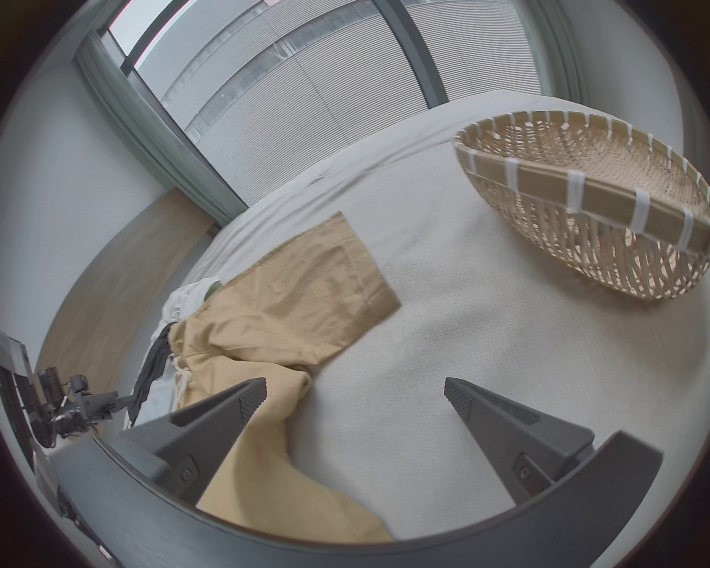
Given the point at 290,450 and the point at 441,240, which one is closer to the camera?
the point at 290,450

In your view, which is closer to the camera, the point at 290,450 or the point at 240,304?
the point at 290,450

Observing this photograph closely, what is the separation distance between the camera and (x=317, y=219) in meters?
0.358

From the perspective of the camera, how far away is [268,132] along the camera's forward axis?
87.7cm

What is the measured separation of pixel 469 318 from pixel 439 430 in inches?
2.92

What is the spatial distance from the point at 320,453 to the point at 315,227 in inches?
12.76

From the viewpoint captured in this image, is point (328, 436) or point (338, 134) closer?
point (328, 436)

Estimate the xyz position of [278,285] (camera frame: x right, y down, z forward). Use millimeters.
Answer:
(-117, 1, 282)

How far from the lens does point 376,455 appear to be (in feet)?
0.317

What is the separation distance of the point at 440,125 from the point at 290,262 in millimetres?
571

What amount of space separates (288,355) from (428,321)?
11.5cm

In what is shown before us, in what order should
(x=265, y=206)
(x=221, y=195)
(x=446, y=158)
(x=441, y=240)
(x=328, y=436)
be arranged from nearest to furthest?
(x=328, y=436)
(x=441, y=240)
(x=446, y=158)
(x=265, y=206)
(x=221, y=195)

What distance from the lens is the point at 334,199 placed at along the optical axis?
378mm

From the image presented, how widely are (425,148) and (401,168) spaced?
9.7 centimetres

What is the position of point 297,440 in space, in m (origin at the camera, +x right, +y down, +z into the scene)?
(-0.047, 0.127, 0.127)

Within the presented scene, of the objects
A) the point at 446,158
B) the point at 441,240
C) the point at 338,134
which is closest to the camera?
the point at 441,240

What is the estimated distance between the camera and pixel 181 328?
259 millimetres

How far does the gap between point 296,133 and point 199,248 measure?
93.2 centimetres

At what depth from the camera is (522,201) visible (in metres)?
0.076

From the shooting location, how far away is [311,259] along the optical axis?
0.869 ft

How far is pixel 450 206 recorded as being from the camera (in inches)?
7.87

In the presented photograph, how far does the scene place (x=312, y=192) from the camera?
506 mm

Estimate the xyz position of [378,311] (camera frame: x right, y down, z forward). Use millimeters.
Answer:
(19, 22, 159)
